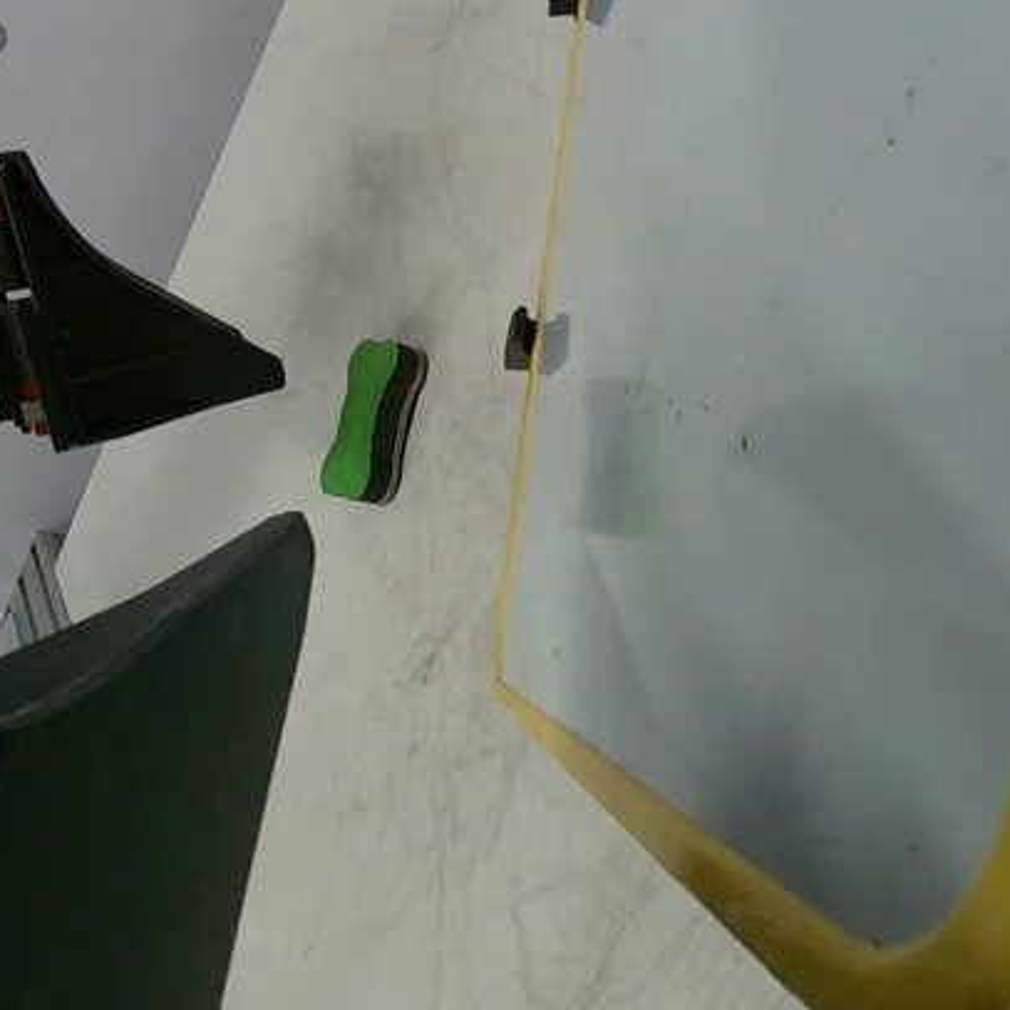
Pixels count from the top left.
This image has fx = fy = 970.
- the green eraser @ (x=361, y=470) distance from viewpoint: 41.4 centimeters.
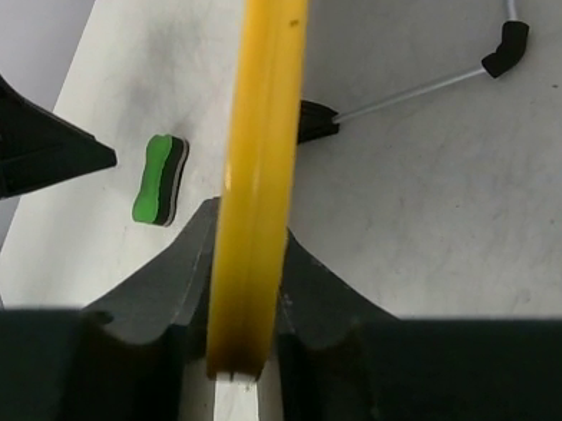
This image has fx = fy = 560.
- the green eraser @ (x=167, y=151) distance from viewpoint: 43.7 centimeters.
